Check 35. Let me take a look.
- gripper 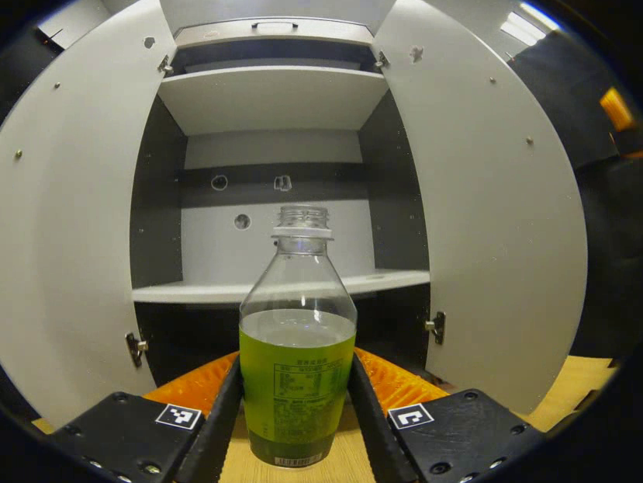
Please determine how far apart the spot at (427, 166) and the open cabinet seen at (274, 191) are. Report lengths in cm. 36.3
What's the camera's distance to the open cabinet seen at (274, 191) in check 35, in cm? 58.9
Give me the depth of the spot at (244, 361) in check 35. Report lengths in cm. 10.5
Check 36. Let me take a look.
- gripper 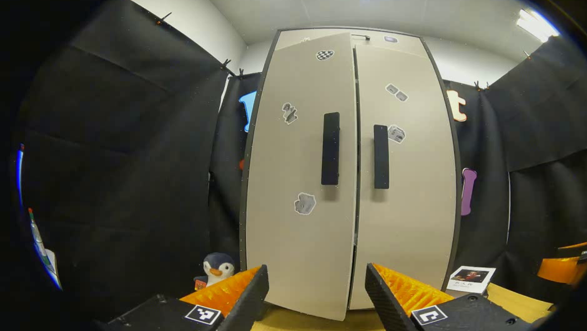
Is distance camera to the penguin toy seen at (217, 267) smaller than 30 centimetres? No.
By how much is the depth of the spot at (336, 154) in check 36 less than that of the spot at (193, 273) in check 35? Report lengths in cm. 15.9
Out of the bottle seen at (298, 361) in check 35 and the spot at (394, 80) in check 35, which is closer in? bottle seen at (298, 361) in check 35
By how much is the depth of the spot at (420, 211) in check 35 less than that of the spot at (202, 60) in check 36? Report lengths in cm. 65.0
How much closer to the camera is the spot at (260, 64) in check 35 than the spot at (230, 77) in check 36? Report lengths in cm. 90.9
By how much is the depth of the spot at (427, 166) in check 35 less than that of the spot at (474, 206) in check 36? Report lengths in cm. 33.2
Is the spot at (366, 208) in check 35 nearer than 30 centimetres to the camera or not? No.
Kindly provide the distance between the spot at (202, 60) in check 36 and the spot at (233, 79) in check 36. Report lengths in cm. 34.4
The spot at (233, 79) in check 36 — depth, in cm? 135.9
